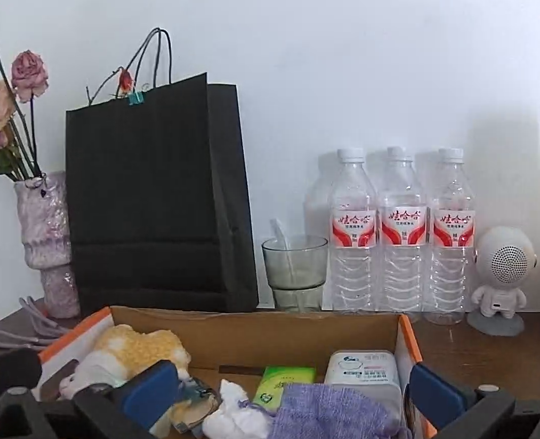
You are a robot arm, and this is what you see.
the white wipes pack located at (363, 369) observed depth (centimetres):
29.0
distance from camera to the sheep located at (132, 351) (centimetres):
34.0
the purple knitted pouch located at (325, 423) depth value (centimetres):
22.9
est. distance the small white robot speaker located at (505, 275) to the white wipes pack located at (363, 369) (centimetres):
23.9
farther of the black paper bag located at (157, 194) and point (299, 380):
black paper bag located at (157, 194)
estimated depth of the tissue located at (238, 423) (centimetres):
24.6
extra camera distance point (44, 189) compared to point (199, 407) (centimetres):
22.5
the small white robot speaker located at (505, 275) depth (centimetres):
39.1
